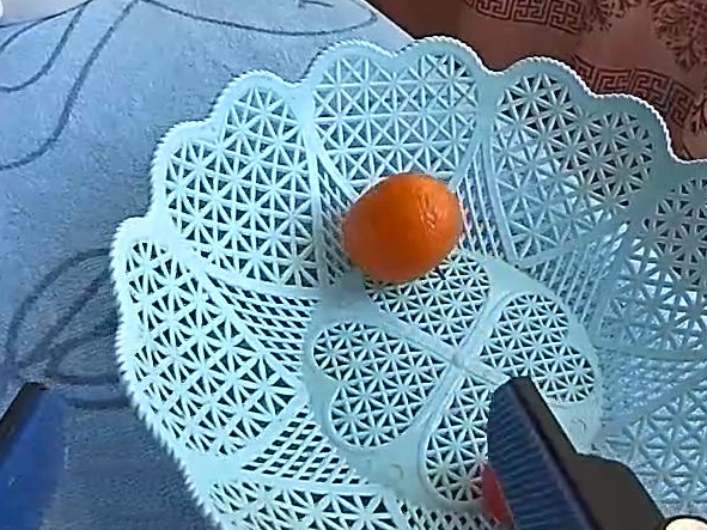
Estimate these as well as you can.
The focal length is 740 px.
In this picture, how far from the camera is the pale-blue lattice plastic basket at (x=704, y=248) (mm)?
232mm
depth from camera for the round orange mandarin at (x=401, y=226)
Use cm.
23.7cm
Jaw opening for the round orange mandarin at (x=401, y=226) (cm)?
4.1cm
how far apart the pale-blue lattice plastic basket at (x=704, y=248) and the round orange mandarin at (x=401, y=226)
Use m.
0.113m
